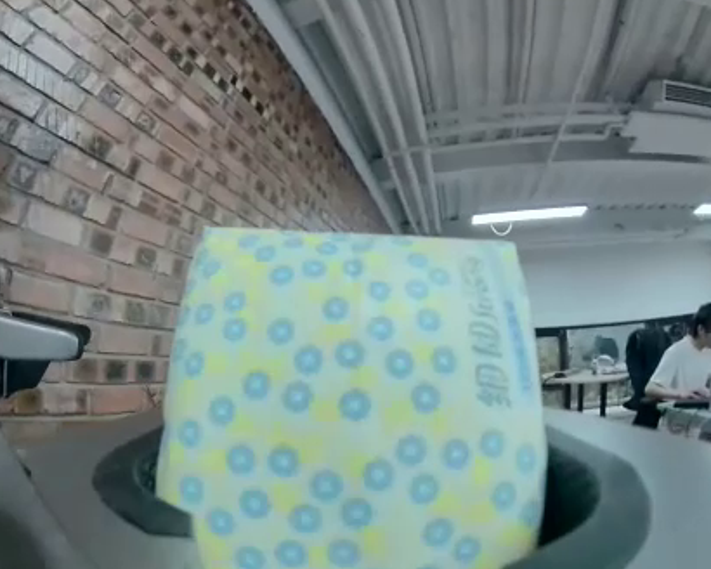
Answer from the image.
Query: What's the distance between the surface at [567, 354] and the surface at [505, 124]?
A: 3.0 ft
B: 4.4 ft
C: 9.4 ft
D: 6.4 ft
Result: C: 9.4 ft
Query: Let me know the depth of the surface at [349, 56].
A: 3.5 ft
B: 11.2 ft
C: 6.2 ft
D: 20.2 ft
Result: A: 3.5 ft
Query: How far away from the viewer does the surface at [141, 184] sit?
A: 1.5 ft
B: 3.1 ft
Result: A: 1.5 ft
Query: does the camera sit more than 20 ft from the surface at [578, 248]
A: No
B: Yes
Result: A: No
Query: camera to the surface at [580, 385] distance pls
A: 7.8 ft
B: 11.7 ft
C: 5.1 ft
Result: A: 7.8 ft
